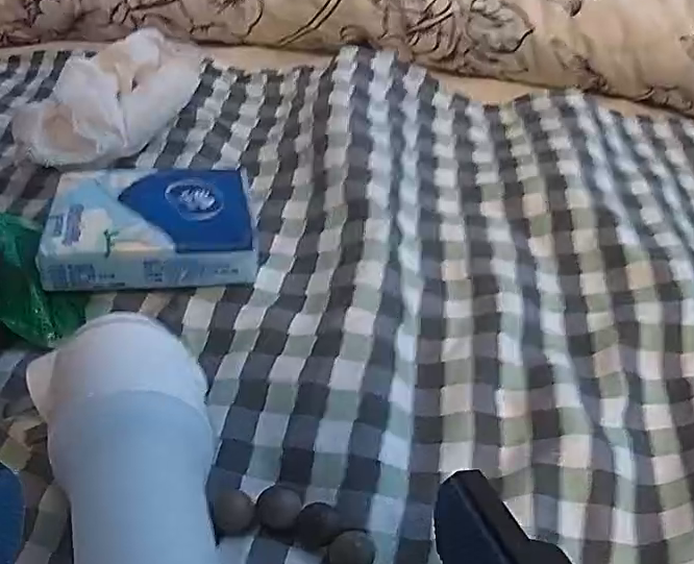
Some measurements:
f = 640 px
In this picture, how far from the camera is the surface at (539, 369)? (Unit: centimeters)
20 cm
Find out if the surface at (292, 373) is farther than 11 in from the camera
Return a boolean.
false
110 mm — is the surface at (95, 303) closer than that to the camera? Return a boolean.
false
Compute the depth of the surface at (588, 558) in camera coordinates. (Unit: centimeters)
15 cm
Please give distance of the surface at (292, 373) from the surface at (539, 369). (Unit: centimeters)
8 cm
